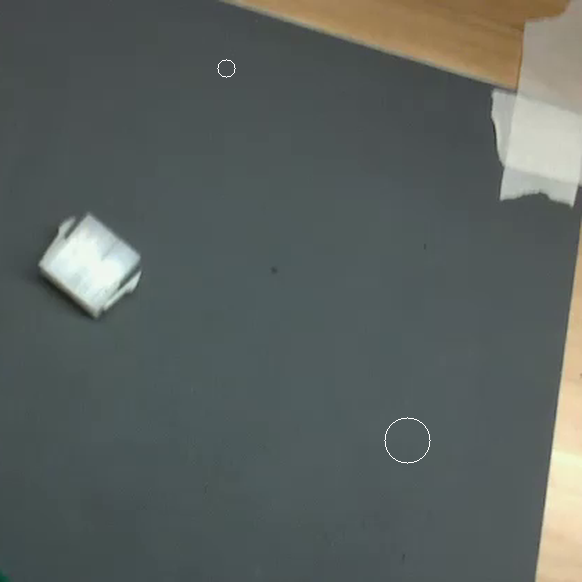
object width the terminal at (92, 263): 31 mm
